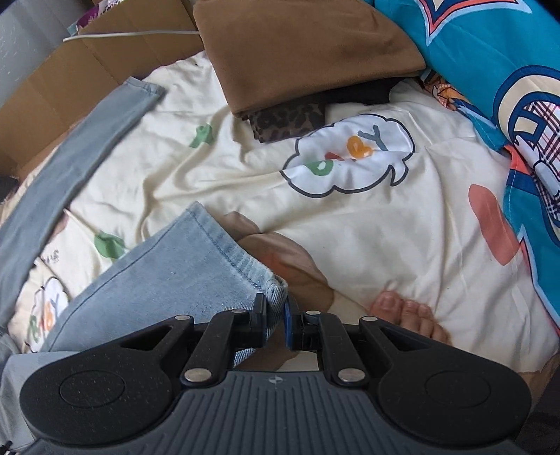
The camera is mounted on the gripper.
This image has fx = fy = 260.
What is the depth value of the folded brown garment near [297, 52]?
11.2 in

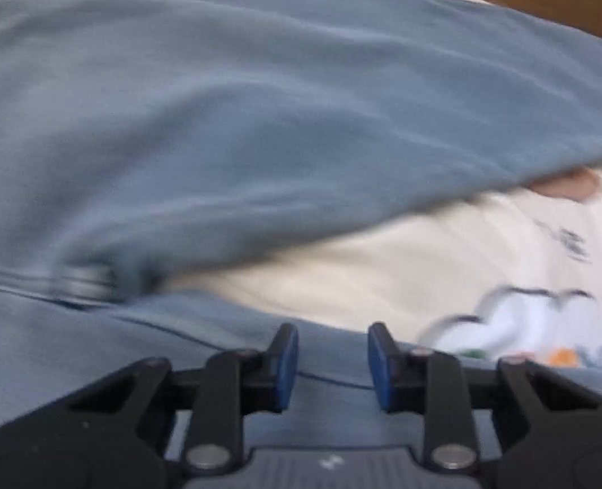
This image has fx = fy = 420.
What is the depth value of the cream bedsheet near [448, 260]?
9.0 in

